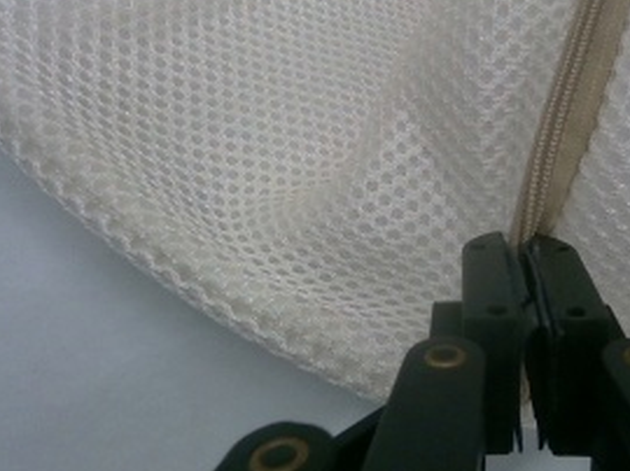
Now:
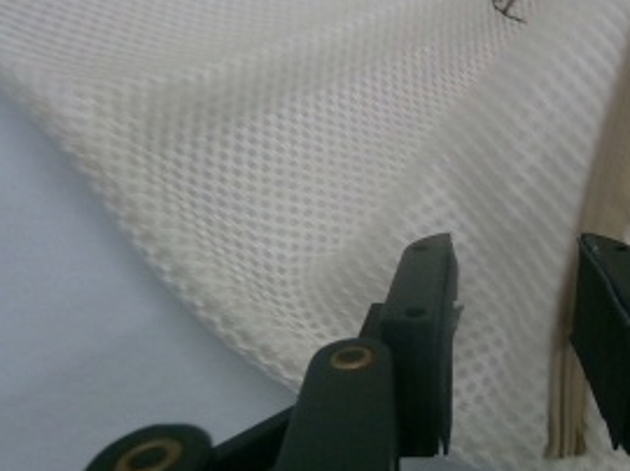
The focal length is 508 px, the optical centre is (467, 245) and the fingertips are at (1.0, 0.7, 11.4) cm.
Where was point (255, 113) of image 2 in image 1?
[178, 35]
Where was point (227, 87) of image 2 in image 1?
[141, 5]
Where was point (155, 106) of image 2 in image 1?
[48, 23]
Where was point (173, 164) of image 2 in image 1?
[81, 93]
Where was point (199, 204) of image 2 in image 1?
[129, 142]
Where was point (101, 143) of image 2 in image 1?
out of view
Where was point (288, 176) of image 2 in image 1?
[221, 107]
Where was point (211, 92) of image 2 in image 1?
[120, 10]
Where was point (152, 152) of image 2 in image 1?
[52, 79]
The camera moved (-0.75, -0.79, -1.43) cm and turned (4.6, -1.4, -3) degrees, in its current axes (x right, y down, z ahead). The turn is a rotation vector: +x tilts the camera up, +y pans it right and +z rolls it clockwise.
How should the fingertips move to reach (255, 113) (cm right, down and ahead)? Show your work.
Same point in image 1: (178, 35)
Lens distortion: small
Without the rotation = (178, 35) rotated by (-4.6, 1.4, 3) degrees = (212, 70)
Shift in x = 212 − 255 = -43 px
Pixels from centre = 212 − 467 = -255 px
Depth = (focal length × move right − pixels from centre × move ahead) / shift = (508 × (-0.75) − (-255) × (-1.43)) / (-43) = (-381 − 364.65) / (-43) = -745.65 / (-43) = 17.3 cm
Right of the camera = (x − centre x) × depth / focal length = (255 − 467) × 17.3 / 508 = -7.2 cm
Down from the camera = (y − centre y) × depth / focal length = (113 − 245) × 17.3 / 508 = -4.5 cm
From the fingertips = (right, down, depth) − fingertips = (-7.2, -4.5, 17.3) − (1.0, 0.7, 11.4) = (-8.2, -5.2, 5.9) cm
If I closed now, would that point be between the fingertips? no
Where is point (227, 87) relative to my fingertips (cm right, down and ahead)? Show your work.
Same point in image 1: (141, 5)
Lens distortion: small
Without the rotation = (141, 5) rotated by (-4.6, 1.4, 3) degrees = (180, 41)
Shift in x = 180 − 227 = -47 px
Pixels from centre = 180 − 467 = -287 px
Depth = (focal length × move right − pixels from centre × move ahead) / shift = (508 × (-0.75) − (-287) × (-1.43)) / (-47) = (-381 − 410.41) / (-47) = -791.41 / (-47) = 16.8 cm
Right of the camera = (x − centre x) × depth / focal length = (227 − 467) × 16.8 / 508 = -7.9 cm
Down from the camera = (y − centre y) × depth / focal length = (87 − 245) × 16.8 / 508 = -5.2 cm
From the fingertips = (right, down, depth) − fingertips = (-7.9, -5.2, 16.8) − (1.0, 0.7, 11.4) = (-8.9, -5.9, 5.4) cm
If I closed now, would that point be between the fingertips? no
